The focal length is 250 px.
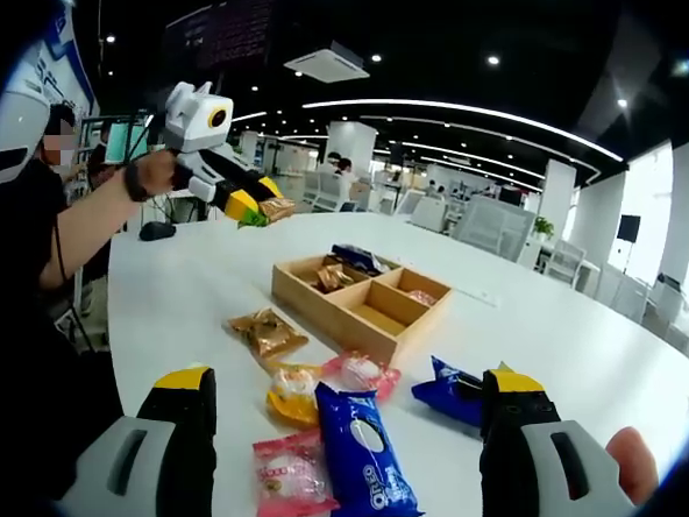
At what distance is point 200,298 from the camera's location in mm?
297

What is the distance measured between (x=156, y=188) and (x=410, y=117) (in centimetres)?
535.2

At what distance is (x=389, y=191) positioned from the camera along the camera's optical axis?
12.650 ft

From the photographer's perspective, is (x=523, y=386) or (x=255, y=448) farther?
(x=255, y=448)

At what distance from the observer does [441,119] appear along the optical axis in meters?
4.17

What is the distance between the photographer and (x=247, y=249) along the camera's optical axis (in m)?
0.49

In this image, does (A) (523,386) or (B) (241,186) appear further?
(B) (241,186)

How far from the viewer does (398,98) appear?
360.0cm

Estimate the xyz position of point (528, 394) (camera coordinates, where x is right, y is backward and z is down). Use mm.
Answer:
(71, -64, 52)

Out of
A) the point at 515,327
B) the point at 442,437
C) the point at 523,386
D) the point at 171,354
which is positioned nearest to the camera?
the point at 523,386

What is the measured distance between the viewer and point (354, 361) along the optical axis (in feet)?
0.74

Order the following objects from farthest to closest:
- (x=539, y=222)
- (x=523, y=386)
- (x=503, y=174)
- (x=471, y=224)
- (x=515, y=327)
(x=503, y=174)
(x=539, y=222)
(x=471, y=224)
(x=515, y=327)
(x=523, y=386)

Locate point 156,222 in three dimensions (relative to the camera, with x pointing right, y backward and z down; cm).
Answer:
(-45.9, -46.6, -8.8)

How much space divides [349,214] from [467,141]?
5177mm

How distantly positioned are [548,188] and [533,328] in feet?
17.66

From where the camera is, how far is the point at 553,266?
2.13 m

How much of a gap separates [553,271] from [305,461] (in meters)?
3.23

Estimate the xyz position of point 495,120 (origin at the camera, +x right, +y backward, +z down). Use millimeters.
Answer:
(2884, -3516, -2677)

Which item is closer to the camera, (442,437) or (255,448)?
(255,448)

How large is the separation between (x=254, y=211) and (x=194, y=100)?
0.490 ft

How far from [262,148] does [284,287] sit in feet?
17.98

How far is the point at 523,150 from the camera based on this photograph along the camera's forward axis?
4035mm

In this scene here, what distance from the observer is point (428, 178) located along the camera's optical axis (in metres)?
5.02
